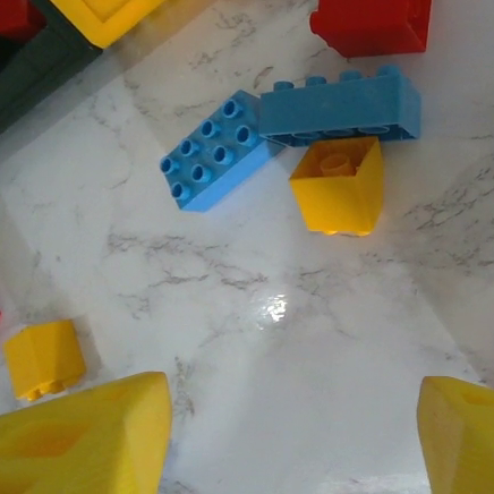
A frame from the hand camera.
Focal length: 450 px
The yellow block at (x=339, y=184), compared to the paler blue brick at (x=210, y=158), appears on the right side in the image.
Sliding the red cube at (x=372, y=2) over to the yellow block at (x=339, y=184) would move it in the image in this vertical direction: down.
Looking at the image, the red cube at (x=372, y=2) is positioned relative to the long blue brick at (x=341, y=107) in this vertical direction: up.
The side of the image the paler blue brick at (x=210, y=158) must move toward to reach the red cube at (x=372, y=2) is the right.
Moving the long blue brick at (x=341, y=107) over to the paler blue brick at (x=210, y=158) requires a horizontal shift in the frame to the left.
